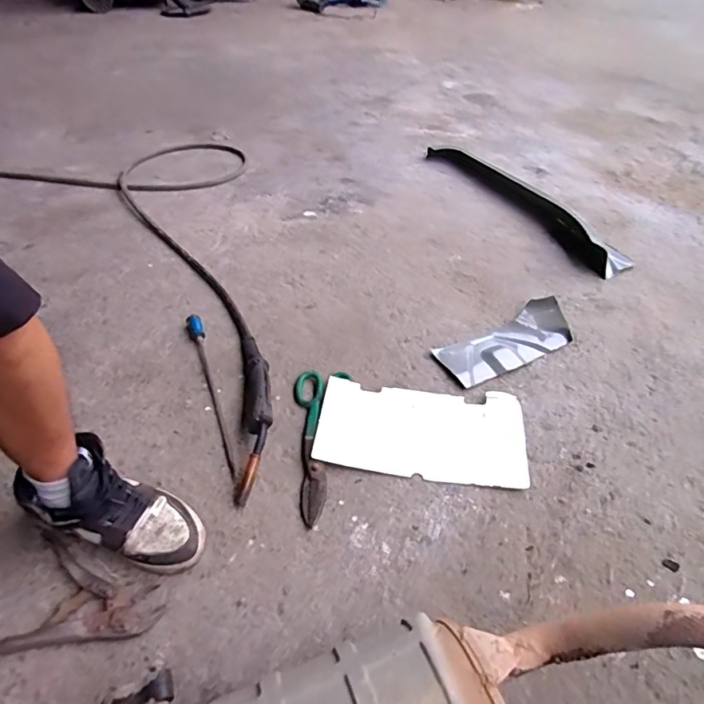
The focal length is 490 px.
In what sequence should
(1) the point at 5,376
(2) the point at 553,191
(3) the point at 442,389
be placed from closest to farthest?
(1) the point at 5,376
(3) the point at 442,389
(2) the point at 553,191

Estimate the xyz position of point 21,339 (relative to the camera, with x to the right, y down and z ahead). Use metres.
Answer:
(-0.294, -0.011, 0.433)

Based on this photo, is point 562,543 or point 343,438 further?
point 343,438

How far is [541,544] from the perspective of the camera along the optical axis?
69.4 cm

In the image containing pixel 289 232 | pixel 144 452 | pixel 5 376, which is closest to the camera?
pixel 5 376

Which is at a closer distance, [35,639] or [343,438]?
[35,639]

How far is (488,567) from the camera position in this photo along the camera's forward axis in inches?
26.54

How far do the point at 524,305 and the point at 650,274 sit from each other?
376 millimetres

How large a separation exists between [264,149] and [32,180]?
29.86 inches

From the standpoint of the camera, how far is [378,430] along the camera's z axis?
2.720 feet

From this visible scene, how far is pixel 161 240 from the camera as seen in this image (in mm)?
1270

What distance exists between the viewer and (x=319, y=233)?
51.17 inches

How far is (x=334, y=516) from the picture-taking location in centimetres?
72.7

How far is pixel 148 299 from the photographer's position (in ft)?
3.541

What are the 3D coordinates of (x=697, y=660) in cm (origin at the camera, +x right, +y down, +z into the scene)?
(42.2, 37.7, 59.4)

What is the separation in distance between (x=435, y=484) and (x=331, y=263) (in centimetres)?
63.3

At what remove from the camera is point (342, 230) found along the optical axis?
1.308 metres

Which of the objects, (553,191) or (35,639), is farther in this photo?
(553,191)

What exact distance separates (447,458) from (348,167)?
1137 millimetres

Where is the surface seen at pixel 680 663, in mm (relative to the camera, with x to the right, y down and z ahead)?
(400, 380, 592)

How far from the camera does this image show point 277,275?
45.10 inches

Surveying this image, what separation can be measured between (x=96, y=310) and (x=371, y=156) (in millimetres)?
1068

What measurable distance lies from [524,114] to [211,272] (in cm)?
158.9
